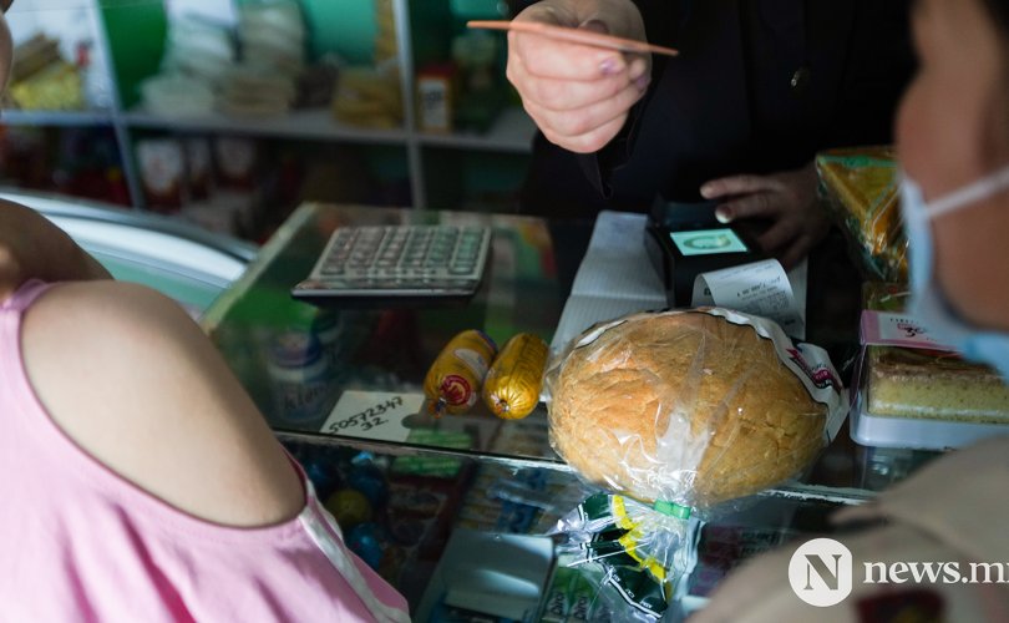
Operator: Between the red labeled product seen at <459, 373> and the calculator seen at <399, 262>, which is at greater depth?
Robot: The more distant is the calculator.
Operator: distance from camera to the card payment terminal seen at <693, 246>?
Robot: It's roughly 113.0 cm from the lens.
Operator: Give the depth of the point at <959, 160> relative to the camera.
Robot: Maybe 63.2 cm.
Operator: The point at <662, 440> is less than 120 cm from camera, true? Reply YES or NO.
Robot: YES.
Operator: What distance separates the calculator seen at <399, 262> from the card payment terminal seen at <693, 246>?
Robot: Somewhere around 27.2 cm.
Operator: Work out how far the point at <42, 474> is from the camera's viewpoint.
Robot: About 80.8 cm from the camera.
